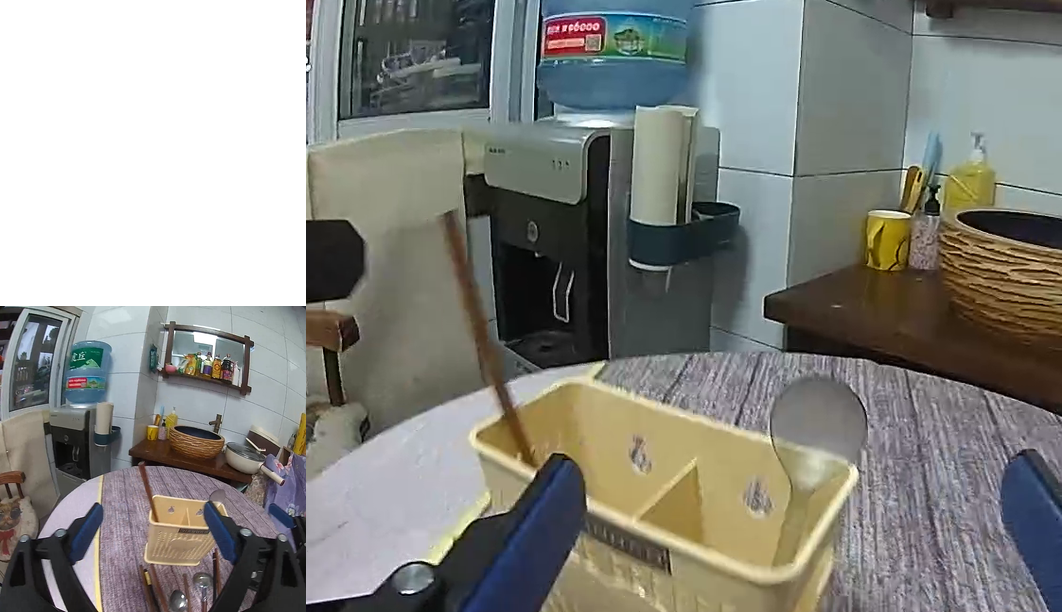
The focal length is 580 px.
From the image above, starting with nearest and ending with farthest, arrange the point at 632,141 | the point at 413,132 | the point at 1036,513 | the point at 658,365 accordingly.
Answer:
the point at 1036,513 → the point at 658,365 → the point at 632,141 → the point at 413,132

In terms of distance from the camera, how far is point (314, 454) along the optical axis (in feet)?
2.03

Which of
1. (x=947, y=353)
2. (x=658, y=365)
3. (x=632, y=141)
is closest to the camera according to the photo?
(x=658, y=365)

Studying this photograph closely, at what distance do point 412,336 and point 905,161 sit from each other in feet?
3.44

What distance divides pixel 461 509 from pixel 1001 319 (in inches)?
26.47

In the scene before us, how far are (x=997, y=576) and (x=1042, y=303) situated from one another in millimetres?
440

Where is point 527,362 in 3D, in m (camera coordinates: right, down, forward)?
(-0.292, 0.103, 1.047)

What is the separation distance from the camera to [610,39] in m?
0.83

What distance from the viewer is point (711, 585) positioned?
0.17 meters

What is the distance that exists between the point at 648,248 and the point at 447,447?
0.45 m

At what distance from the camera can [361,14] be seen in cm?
83.4

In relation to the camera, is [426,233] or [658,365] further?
[426,233]

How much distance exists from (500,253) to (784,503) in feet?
3.00

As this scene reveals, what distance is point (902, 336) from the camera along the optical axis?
74.5 cm

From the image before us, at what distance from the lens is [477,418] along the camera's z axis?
52.9 cm

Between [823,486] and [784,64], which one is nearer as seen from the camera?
[823,486]

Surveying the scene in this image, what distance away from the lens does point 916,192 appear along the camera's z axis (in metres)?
1.07

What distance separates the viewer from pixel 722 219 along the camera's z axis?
894mm

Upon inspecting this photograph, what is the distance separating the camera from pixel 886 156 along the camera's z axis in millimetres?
1090

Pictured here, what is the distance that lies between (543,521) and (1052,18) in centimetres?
119.1

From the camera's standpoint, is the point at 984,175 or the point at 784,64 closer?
the point at 784,64

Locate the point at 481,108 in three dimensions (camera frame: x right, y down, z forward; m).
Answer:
(-0.408, -0.377, 1.047)

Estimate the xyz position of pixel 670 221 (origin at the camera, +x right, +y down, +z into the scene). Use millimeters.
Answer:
(-20, -120, 829)
